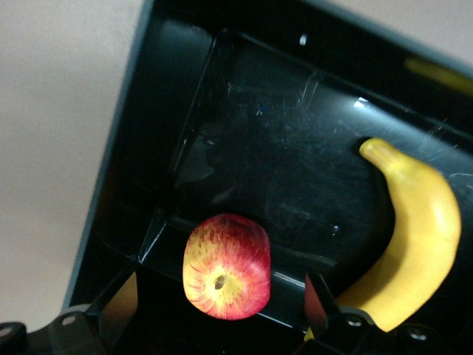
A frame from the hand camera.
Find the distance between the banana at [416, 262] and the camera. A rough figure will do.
Around 20 cm

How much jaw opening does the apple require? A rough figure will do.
Around 6 cm

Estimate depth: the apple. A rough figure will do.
Around 19 cm

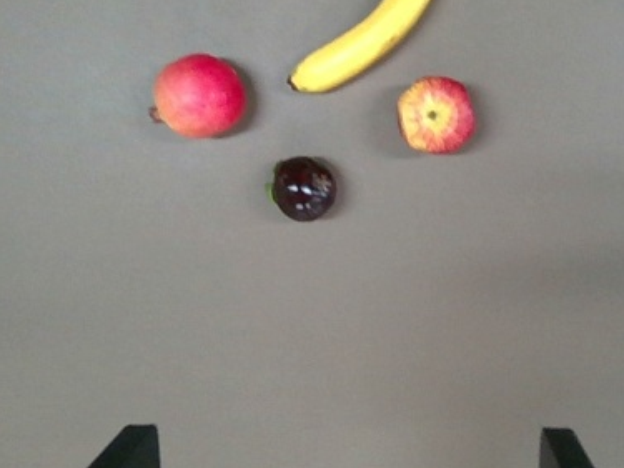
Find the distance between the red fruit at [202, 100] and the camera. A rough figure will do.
Around 56 cm

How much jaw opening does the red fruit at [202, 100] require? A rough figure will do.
Around 8 cm

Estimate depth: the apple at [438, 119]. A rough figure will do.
Around 56 cm

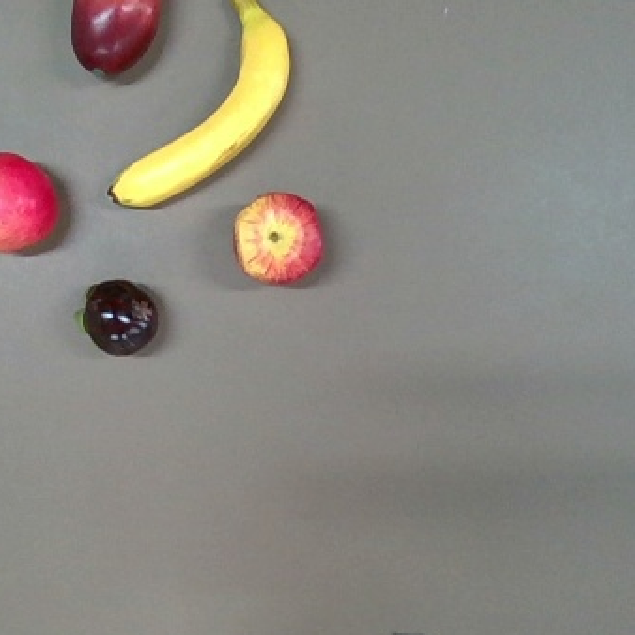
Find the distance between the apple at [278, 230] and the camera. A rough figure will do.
Around 54 cm

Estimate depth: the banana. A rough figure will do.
Around 56 cm

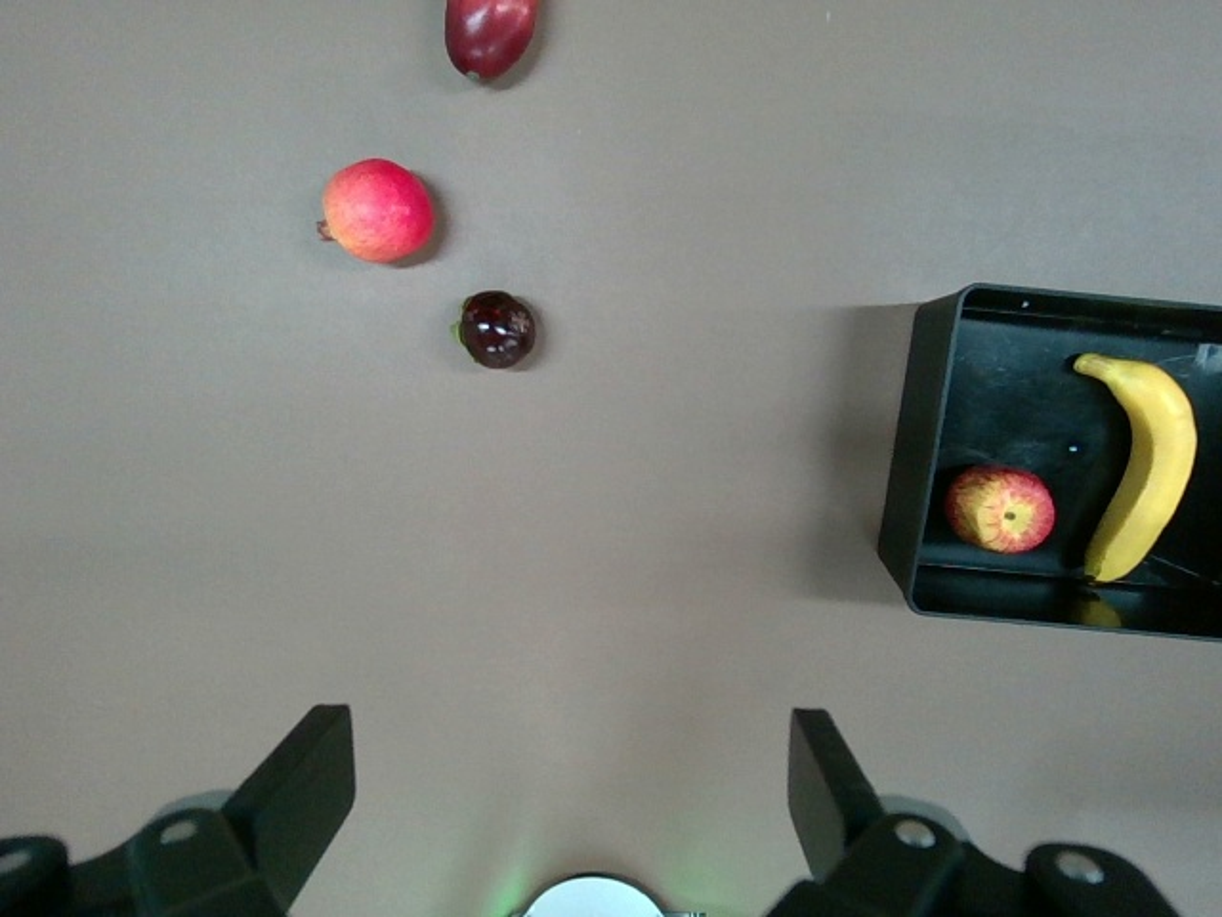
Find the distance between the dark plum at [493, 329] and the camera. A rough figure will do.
Around 57 cm

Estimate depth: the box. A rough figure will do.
Around 62 cm

